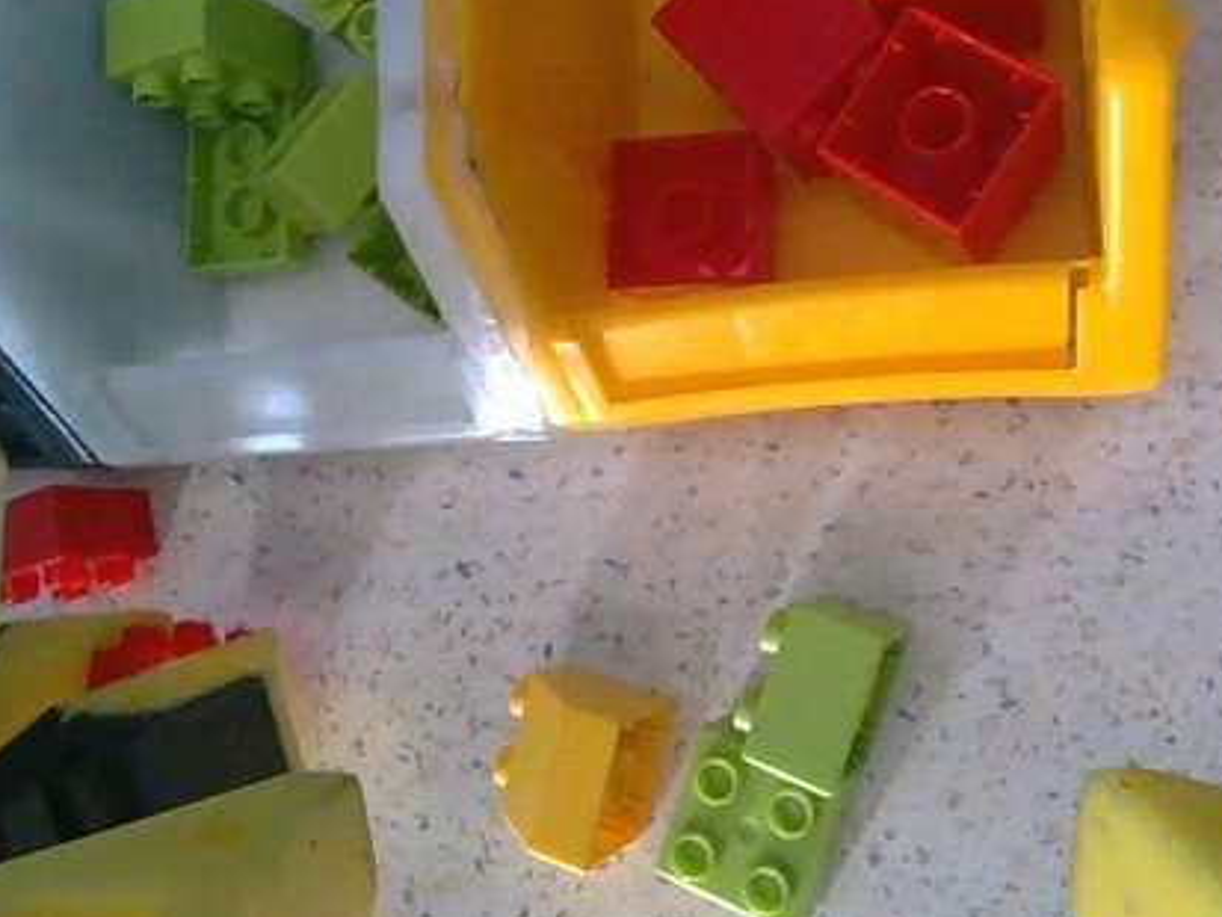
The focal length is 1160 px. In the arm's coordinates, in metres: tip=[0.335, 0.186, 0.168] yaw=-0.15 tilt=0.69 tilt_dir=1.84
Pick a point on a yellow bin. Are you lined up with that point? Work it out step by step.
Yellow bin: at (1099, 347)
Where the gripper would land if it went straight down: (964, 684)
Offset right in the image ≈ 0.030 m
Offset up in the image ≈ 0.060 m
Image right, in the arm's axes = (cos(yaw), sin(yaw)) = (cos(-0.15), sin(-0.15)) = (0.989, -0.149)
Image up, in the arm's axes = (-sin(yaw), cos(yaw)) = (0.149, 0.989)
Move = offset right × image right + offset up × image up = 0.030 × (0.989, -0.149) + 0.060 × (0.149, 0.989) = (0.039, 0.055) m
Target = tip + move = (0.335, 0.186) + (0.039, 0.055) = (0.374, 0.241) m
Length of the move = √(0.039² + 0.055²) = 0.067 m
Lined up (within 0.02 m)? 0.067 ≥ 0.02, so no
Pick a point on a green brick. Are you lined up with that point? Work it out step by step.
Green brick: at (782, 761)
Where the gripper would land if it went straight down: (964, 684)
Offset right in the image ≈ -0.031 m
Offset up in the image ≈ -0.012 m
Image right, in the arm's axes = (cos(yaw), sin(yaw)) = (cos(-0.15), sin(-0.15)) = (0.989, -0.149)
Image up, in the arm's axes = (-sin(yaw), cos(yaw)) = (0.149, 0.989)
Move = offset right × image right + offset up × image up = -0.031 × (0.989, -0.149) + (-0.012) × (0.149, 0.989) = (-0.032, -0.007) m
Target = tip + move = (0.335, 0.186) + (-0.032, -0.007) = (0.303, 0.179) m
Length of the move = √((-0.032)² + (-0.007)²) = 0.033 m
Lined up (within 0.02 m)? 0.033 ≥ 0.02, so no
